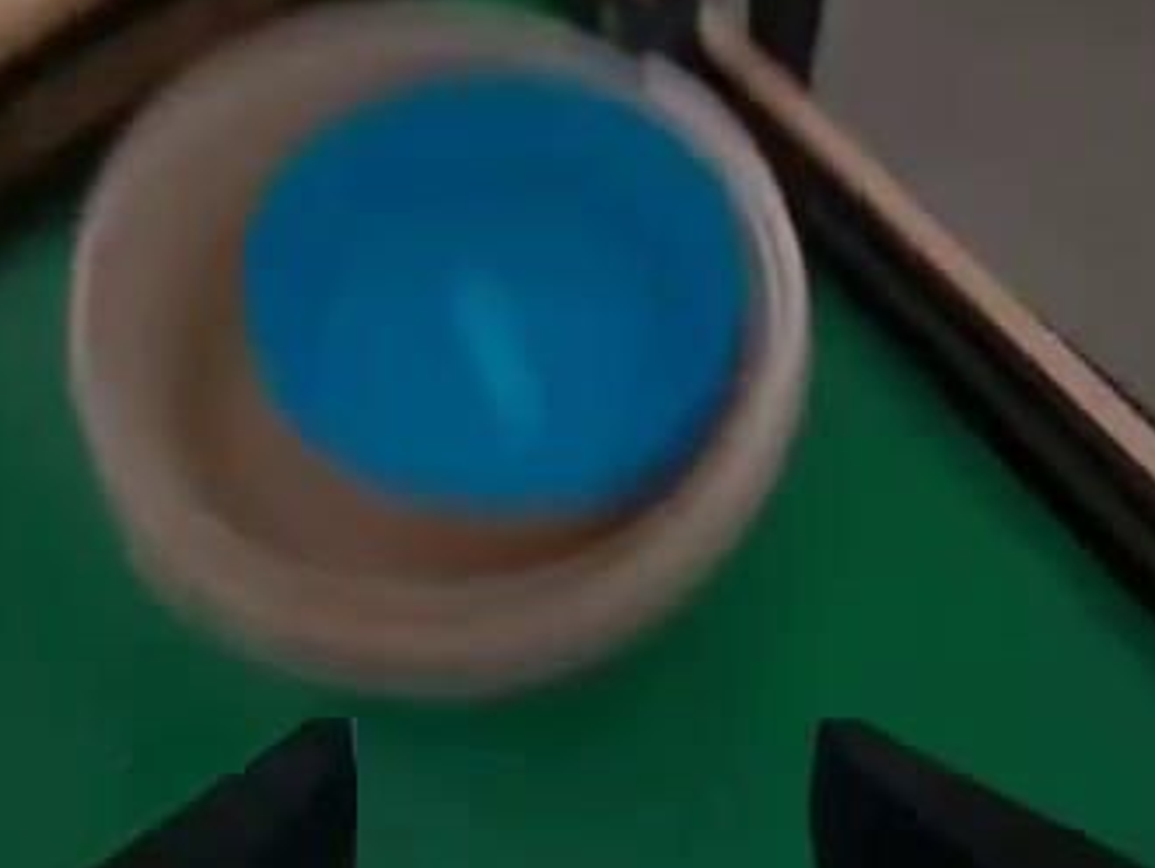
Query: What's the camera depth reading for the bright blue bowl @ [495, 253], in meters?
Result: 0.308
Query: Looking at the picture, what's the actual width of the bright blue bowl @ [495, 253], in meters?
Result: 0.127
